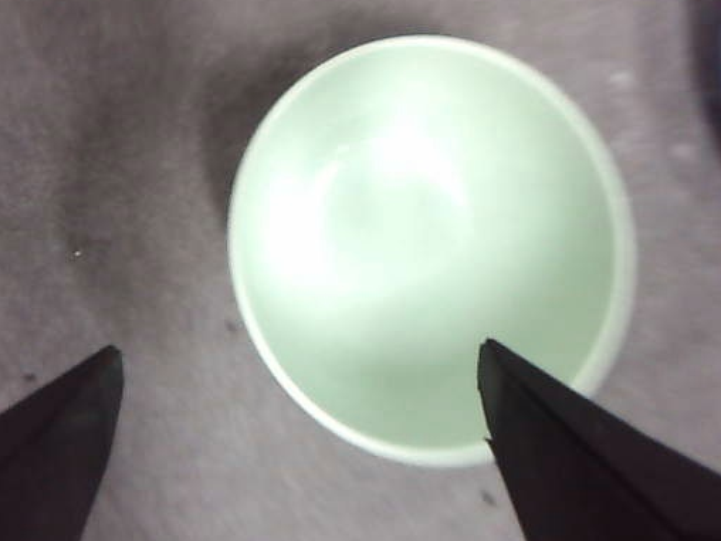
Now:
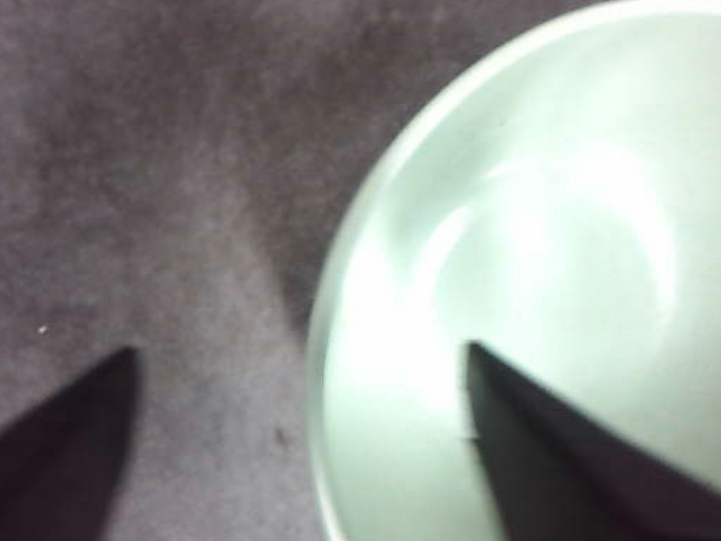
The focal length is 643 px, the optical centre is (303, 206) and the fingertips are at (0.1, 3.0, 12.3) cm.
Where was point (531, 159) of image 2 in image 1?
[374, 139]
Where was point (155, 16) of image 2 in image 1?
[147, 65]
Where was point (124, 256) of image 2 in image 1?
[128, 208]
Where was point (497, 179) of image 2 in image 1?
[354, 146]
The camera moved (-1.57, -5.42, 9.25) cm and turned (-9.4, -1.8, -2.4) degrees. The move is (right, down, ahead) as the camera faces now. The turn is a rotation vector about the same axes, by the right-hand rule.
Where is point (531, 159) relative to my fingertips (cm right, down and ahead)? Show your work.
Match in image 1: (374, 139)
Lens distortion: small
Without the rotation = (374, 139) rotated by (9.4, 1.8, 2.4) degrees = (402, 33)
Disparity in x = 402 - 531 = -129 px
Pixels from centre = 402 - 303 = 99 px
Depth = (focal length × move right - pixels from centre × move ahead) / disparity = (643 × (-1.57) - 99 × 9.25) / (-129) = (-1009.51 - 915.75) / (-129) = -1925.26 / (-129) = 14.9 cm
Right of the camera = (x - centre x) × depth / focal length = (531 - 303) × 14.9 / 643 = 5.3 cm
Down from the camera = (y - centre y) × depth / focal length = (159 - 206) × 14.9 / 643 = -1.1 cm
From the fingertips = (right, down, depth) - fingertips = (5.3, -1.1, 14.9) - (0.1, 3.0, 12.3) = (5.2, -4.1, 2.6) cm
If I closed now, would that point be between the fingertips? no
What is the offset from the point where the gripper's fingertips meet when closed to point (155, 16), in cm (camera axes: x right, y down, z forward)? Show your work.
Match in image 1: (147, 65)
Lens distortion: small
Without the rotation = (147, 65) rotated by (9.4, 1.8, 2.4) degrees = (169, -56)
Disparity in y = -56 - 16 = -72 px
Pixels from centre = -56 - 206 = -262 px
Depth = (focal length × move down - pixels from centre × move ahead) / disparity = (643 × (-5.42) - (-262) × 9.25) / (-72) = (-3485.06 - (-2423.5)) / (-72) = -1061.56 / (-72) = 14.7 cm
Right of the camera = (x - centre x) × depth / focal length = (155 - 303) × 14.7 / 643 = -3.4 cm
Down from the camera = (y - centre y) × depth / focal length = (16 - 206) × 14.7 / 643 = -4.3 cm
From the fingertips = (right, down, depth) - fingertips = (-3.4, -4.3, 14.7) - (0.1, 3.0, 12.3) = (-3.5, -7.3, 2.4) cm
If I closed now, would that point be between the fingertips? no
